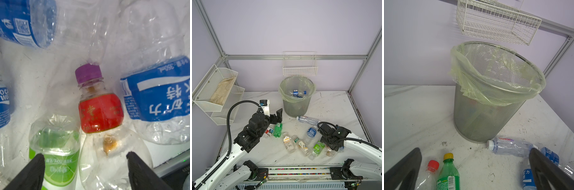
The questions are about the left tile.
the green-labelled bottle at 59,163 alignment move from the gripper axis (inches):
1 to the left, then 1 down
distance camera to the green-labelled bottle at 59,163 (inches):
5
